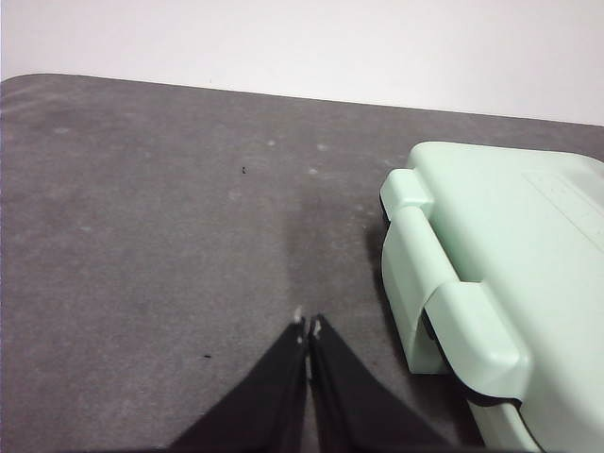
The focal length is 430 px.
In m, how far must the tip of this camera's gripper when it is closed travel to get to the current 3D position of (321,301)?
0.176

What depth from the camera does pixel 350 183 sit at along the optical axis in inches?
17.85

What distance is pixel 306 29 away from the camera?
0.631 m

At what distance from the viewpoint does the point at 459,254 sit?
23.6 centimetres

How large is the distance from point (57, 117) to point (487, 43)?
2.002 ft

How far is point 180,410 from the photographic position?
0.220 meters

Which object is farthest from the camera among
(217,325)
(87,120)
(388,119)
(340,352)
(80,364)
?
(388,119)

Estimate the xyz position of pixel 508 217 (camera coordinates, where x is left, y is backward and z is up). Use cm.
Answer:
(-11.6, -25.0, 0.6)

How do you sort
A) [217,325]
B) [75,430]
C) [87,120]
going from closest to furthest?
[75,430] → [217,325] → [87,120]

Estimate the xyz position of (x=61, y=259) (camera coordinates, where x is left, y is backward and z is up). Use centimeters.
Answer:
(17.4, -30.3, -2.3)

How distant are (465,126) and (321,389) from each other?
0.637 meters

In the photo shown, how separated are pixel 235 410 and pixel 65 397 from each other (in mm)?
188

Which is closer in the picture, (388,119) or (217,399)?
(217,399)

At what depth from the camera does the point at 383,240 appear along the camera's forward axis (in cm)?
36.5

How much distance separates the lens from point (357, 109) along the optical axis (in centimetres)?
67.7

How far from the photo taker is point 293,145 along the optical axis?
1.716ft

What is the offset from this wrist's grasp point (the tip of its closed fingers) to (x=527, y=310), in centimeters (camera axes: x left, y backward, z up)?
(-9.3, -6.3, -0.7)

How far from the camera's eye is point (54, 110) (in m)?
0.523

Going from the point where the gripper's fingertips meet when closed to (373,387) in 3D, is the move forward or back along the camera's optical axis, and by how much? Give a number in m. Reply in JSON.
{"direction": "back", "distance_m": 0.041}

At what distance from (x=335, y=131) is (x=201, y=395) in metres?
0.423

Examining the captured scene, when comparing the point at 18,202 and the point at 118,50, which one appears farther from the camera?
the point at 118,50

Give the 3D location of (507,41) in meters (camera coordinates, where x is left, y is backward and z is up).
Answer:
(-0.304, -0.661, 0.286)

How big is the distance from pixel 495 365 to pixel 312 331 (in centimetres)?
10.2

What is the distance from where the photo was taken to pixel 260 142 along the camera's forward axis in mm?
517

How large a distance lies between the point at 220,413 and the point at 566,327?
0.524 feet

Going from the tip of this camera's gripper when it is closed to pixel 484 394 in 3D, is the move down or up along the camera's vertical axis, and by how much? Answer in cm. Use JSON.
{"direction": "down", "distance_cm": 4.0}
